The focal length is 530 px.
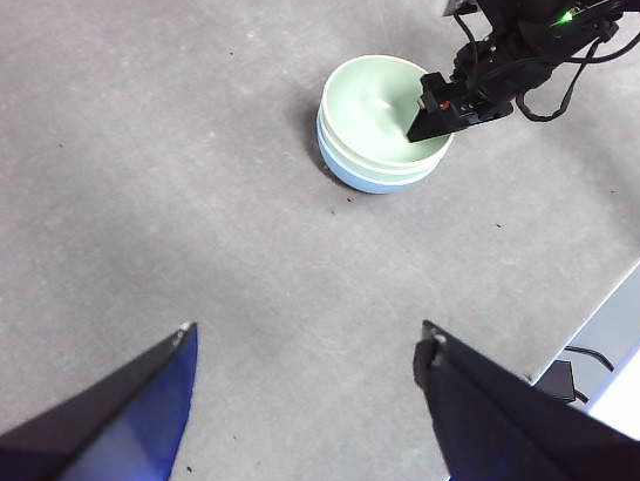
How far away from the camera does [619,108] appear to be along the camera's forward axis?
2.295 feet

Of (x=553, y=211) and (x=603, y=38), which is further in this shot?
(x=553, y=211)

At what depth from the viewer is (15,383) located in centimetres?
45.3

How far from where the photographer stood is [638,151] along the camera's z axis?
2.199 feet

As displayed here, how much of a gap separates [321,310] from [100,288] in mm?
211

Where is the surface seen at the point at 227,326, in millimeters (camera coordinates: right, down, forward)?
(-87, 81, 499)

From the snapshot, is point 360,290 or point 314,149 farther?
point 314,149

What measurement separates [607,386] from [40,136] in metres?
0.63

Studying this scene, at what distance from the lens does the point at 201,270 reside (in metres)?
0.52

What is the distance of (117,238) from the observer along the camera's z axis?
1.718 ft

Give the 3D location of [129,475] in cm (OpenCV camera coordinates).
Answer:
(-3.3, 4.1, 9.2)

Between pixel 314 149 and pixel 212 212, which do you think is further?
pixel 314 149

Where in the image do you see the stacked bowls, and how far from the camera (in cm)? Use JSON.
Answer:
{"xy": [376, 127], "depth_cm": 57.0}

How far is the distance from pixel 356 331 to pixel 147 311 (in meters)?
0.20

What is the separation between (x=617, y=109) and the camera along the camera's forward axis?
2.289 ft

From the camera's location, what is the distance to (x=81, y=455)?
0.08 metres

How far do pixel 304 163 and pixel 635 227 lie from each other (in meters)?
0.39

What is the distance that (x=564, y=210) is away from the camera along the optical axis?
2.016 feet
